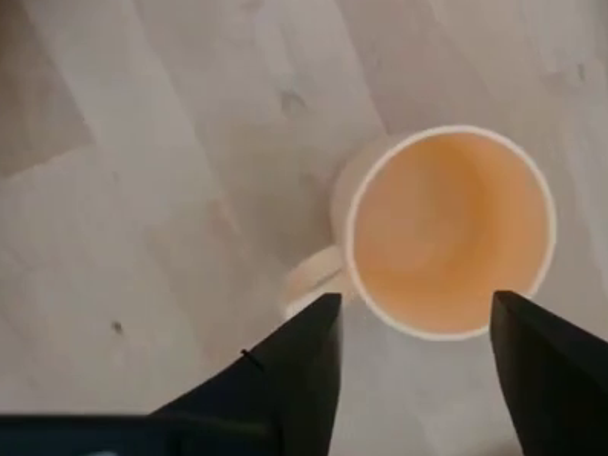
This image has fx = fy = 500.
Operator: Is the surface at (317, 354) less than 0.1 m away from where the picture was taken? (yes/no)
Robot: Yes.
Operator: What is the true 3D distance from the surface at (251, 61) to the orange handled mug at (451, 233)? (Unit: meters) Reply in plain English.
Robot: The real-world distance between the surface at (251, 61) and the orange handled mug at (451, 233) is approximately 0.140 m.
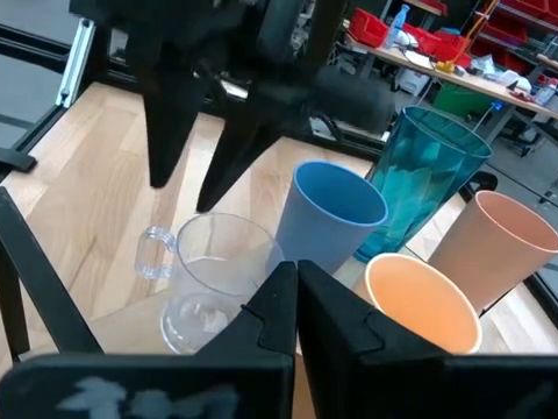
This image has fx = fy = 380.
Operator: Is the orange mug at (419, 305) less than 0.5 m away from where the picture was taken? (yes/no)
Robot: Yes.
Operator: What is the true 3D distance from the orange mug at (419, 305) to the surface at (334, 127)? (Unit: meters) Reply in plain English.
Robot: The real-world distance between the orange mug at (419, 305) and the surface at (334, 127) is approximately 0.493 m.
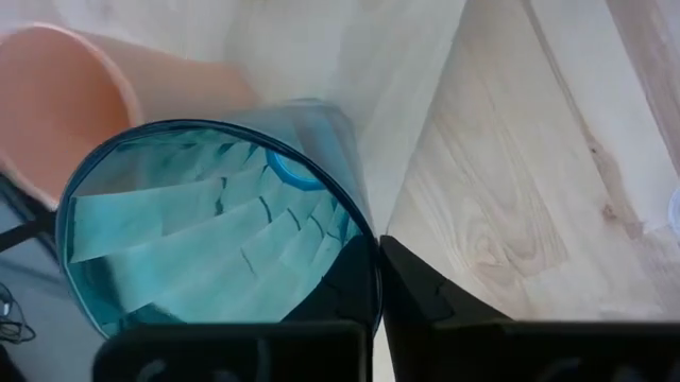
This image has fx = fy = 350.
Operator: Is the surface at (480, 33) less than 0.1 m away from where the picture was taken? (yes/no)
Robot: No.
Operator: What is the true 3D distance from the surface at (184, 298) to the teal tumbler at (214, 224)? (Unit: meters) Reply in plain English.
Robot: The real-world distance between the surface at (184, 298) and the teal tumbler at (214, 224) is approximately 0.032 m.
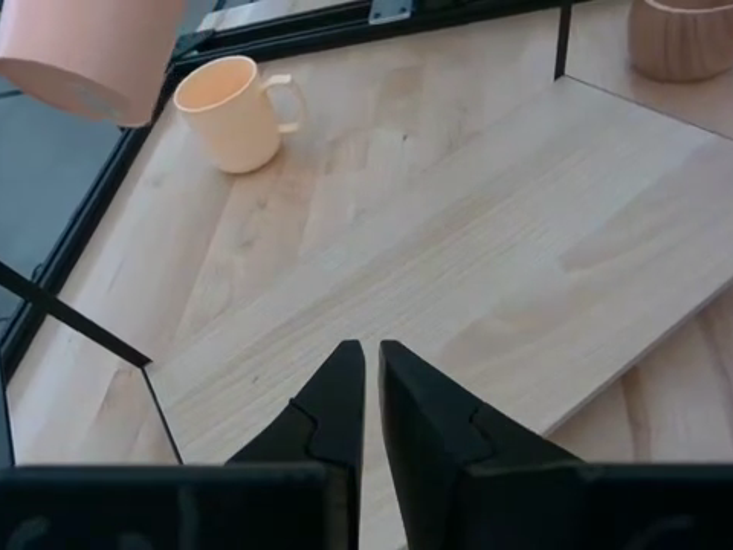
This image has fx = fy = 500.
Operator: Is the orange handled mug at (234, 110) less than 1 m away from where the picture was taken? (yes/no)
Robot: Yes.
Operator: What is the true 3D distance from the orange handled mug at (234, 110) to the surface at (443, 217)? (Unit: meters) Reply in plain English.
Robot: The real-world distance between the orange handled mug at (234, 110) and the surface at (443, 217) is approximately 0.227 m.
